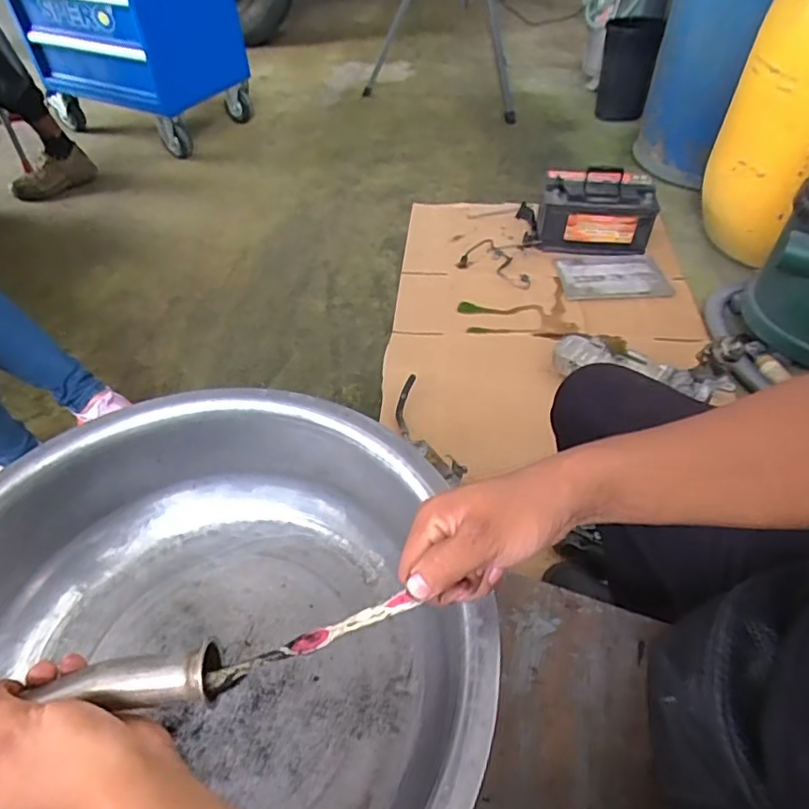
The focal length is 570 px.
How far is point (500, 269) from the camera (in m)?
1.653
